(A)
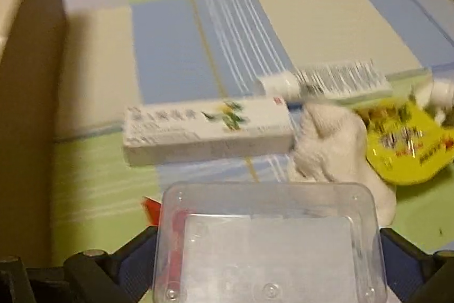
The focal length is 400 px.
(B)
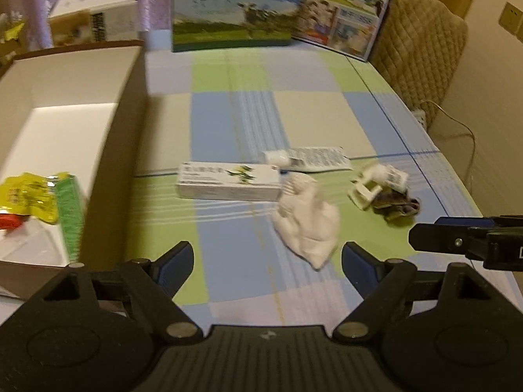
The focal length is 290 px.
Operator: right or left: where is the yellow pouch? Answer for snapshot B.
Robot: left
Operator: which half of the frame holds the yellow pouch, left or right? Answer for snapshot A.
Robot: right
